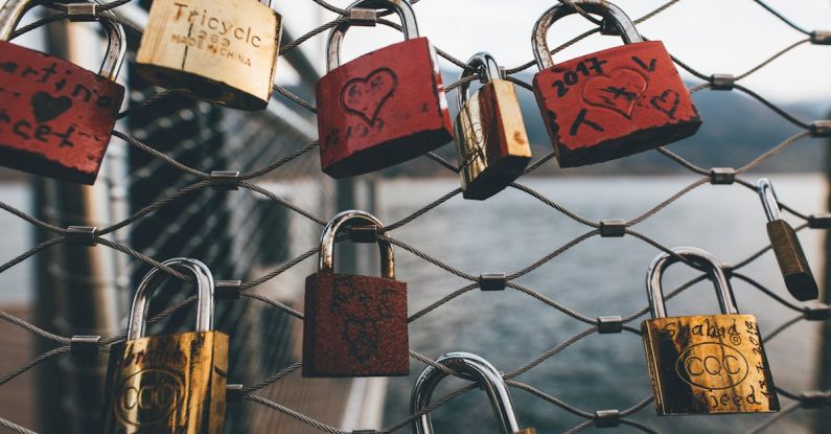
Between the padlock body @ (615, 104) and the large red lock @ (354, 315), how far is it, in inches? About 5 inches.
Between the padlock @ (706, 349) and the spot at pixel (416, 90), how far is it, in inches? About 6 inches.
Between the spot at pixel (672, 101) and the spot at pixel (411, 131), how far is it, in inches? About 4 inches.
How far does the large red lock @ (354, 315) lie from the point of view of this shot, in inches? About 8 inches.
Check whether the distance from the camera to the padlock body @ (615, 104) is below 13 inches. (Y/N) Y.
